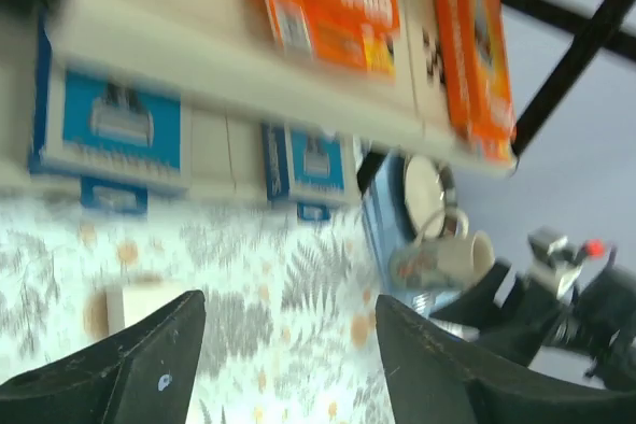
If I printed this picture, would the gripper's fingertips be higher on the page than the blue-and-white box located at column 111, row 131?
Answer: No.
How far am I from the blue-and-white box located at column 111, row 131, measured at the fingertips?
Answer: Around 22.4 centimetres, I'd say.
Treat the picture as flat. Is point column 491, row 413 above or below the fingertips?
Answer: Point column 491, row 413 appears below the fingertips in the picture.
